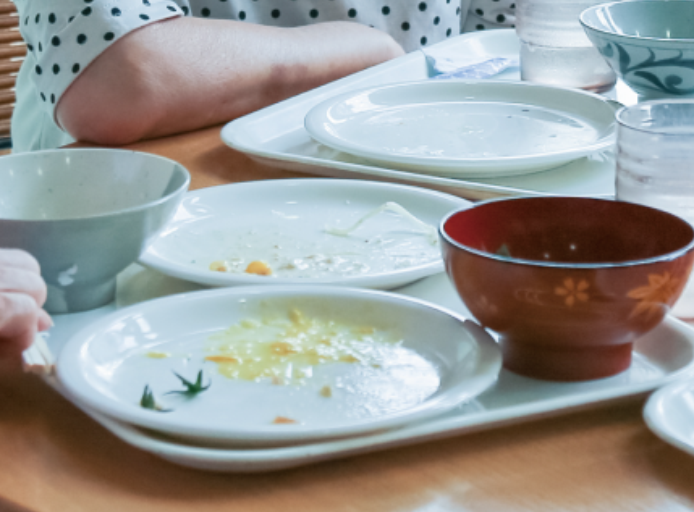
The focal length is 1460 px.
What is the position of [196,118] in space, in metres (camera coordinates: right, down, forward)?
(-0.16, -0.14, 1.52)

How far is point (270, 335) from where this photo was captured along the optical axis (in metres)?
1.01

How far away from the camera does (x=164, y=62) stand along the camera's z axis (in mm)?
1481

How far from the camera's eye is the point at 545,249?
3.37 feet

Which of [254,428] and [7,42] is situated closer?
[254,428]

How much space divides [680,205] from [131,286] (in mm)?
413

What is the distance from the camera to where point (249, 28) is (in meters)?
1.60

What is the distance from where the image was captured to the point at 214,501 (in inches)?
32.2

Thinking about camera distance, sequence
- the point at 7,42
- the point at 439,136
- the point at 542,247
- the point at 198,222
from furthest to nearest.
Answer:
the point at 7,42, the point at 439,136, the point at 198,222, the point at 542,247

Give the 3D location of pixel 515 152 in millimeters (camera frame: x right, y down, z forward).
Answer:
(156, -97, 1378)

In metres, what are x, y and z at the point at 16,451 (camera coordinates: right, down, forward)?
(-0.20, 0.12, 0.88)

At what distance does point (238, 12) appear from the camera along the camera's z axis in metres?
1.94

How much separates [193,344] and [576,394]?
0.26 m

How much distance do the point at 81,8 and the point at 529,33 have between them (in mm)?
490

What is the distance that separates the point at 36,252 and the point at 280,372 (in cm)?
21

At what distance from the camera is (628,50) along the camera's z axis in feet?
4.61

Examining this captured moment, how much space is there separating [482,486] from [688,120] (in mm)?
445

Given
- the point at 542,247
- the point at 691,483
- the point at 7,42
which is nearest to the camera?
the point at 691,483

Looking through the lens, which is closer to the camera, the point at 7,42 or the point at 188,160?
the point at 188,160

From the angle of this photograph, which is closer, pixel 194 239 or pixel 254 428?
pixel 254 428

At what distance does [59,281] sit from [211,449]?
0.26 metres

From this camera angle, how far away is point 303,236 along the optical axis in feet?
3.94

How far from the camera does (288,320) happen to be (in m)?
1.03
